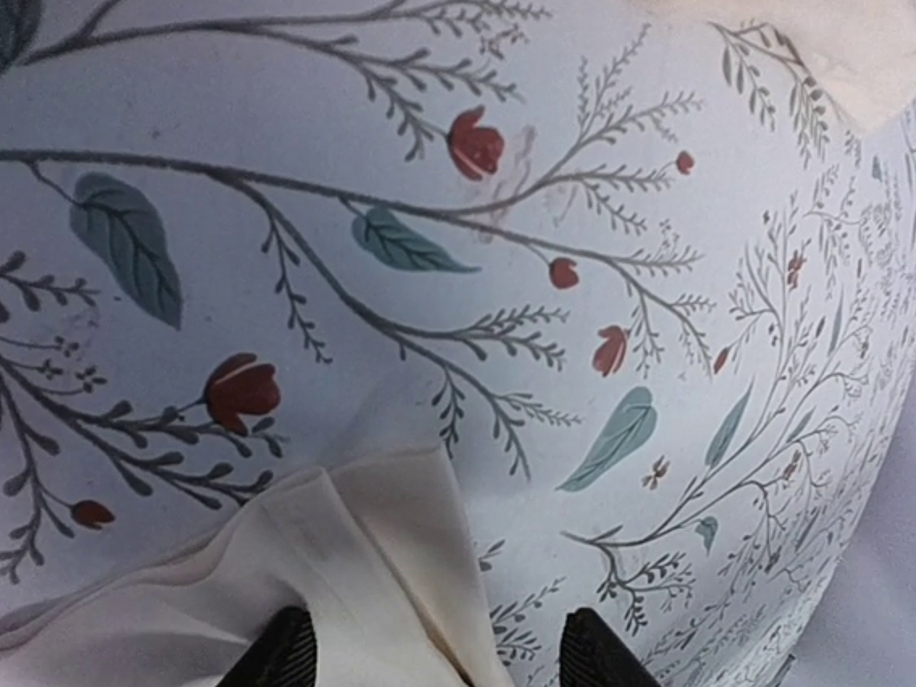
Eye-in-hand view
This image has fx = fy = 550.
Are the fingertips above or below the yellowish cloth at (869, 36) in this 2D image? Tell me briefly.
The fingertips appear below the yellowish cloth at (869, 36) in the 2D image.
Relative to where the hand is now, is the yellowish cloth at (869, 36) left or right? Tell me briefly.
Looks like right.
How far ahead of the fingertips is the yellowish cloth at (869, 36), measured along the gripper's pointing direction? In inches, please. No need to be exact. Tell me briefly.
Roughly 2 in ahead of the tips.
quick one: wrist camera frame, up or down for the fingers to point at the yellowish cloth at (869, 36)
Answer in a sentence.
Camera frame says up.
